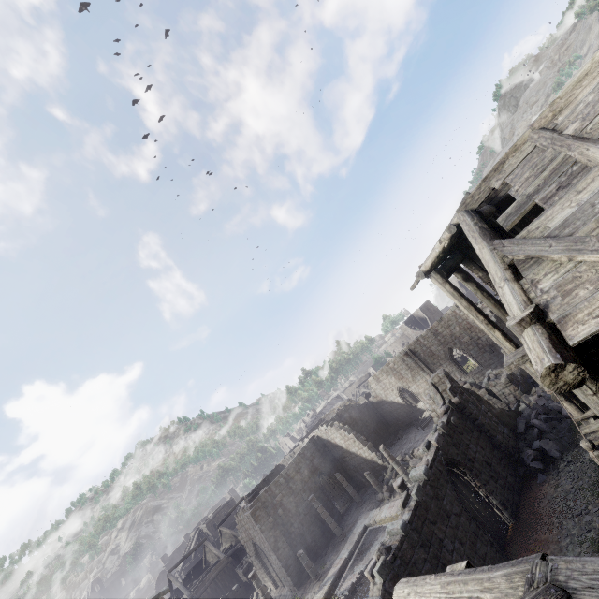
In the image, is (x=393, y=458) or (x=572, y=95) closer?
(x=572, y=95)

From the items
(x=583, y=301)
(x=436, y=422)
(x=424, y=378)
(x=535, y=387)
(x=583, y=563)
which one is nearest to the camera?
(x=583, y=563)

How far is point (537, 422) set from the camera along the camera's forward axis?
49.9 ft

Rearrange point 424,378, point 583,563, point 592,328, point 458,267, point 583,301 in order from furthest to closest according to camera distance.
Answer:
point 424,378 → point 458,267 → point 583,301 → point 592,328 → point 583,563

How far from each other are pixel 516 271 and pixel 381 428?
36057 millimetres

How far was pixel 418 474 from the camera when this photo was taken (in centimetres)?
1179

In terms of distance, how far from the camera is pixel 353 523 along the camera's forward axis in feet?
83.7

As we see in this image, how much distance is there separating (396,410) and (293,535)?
1797cm

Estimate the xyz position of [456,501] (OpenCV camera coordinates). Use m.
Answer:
(6.13, 7.89, 11.71)

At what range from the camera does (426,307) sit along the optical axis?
201ft

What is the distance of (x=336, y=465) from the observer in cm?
3148

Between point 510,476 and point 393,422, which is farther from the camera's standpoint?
point 393,422

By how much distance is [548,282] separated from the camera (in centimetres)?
521

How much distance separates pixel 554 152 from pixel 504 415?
15175 millimetres

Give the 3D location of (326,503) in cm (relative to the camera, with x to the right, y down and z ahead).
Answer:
(256, 1951, 2870)

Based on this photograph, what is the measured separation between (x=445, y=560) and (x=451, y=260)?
412 inches

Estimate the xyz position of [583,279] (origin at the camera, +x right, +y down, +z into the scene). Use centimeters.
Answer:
(442, -31, 466)

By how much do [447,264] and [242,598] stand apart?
120 feet

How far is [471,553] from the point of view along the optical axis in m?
10.6

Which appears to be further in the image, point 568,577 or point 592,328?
point 592,328

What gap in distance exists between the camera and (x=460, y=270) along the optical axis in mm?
12055

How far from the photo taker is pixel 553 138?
271 inches

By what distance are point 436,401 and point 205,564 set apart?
42863 millimetres
